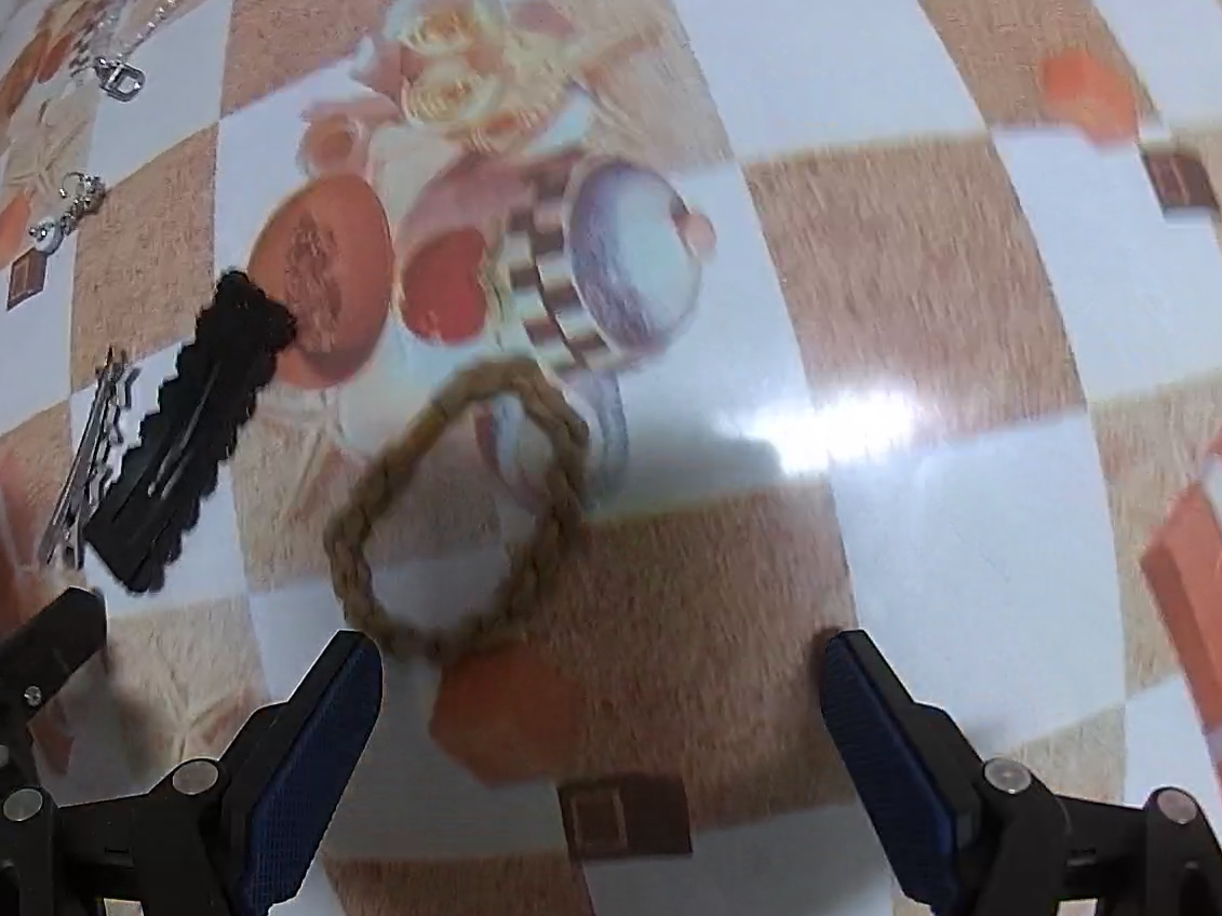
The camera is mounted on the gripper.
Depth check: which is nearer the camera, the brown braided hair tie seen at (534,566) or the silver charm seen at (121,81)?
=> brown braided hair tie
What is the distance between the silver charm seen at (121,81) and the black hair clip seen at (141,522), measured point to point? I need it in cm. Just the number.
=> 16.4
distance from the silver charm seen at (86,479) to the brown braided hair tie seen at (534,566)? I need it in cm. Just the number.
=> 13.2
